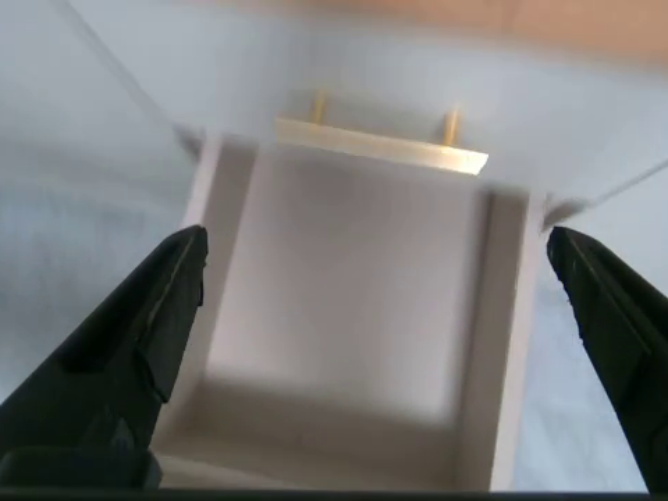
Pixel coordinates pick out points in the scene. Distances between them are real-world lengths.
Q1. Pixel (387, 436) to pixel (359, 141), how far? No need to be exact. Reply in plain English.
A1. Measured in 3D, the distance from pixel (387, 436) to pixel (359, 141) is 38 cm.

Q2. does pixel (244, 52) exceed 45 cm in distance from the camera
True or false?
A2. False

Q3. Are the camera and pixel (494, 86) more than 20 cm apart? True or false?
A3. True

